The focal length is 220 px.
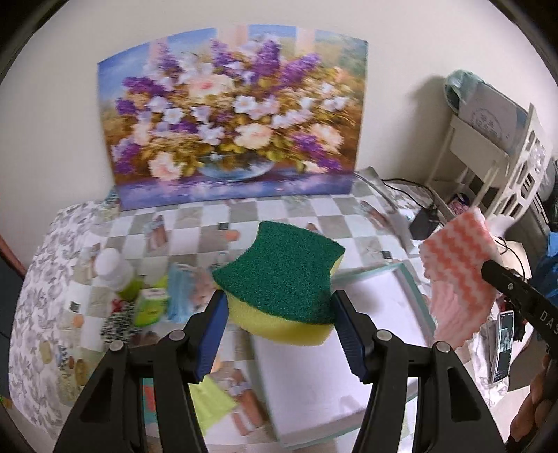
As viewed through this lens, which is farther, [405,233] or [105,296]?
[405,233]

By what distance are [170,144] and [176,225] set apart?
178 mm

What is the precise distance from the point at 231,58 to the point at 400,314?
57.4 cm

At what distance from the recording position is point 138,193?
0.435 metres

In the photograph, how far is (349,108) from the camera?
1.273 ft

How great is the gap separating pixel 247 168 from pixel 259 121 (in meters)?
0.109

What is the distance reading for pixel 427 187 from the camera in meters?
0.603

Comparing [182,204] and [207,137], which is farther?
[182,204]

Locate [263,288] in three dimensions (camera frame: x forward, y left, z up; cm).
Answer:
(11.6, 0.8, -2.7)

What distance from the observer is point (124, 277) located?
0.872 ft

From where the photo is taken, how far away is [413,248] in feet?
1.314

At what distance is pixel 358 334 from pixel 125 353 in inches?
3.71

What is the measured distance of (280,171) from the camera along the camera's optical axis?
0.465 metres

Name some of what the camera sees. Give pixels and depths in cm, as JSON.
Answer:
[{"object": "checkered table", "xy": [279, 209], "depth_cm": 46.8}, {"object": "blue cloth", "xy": [181, 293], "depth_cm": 28.6}, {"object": "yellow-green cloth", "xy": [213, 404], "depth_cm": 21.9}, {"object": "green carton", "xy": [150, 307], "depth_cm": 25.6}, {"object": "white tray", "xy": [384, 289], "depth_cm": 35.2}, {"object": "flower painting", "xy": [234, 115], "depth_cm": 37.3}]

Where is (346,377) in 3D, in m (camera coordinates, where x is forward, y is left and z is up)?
(0.257, -0.101, -0.203)

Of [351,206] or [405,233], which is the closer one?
[405,233]

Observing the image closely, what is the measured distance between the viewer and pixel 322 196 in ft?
1.688

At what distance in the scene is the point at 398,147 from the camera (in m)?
0.524
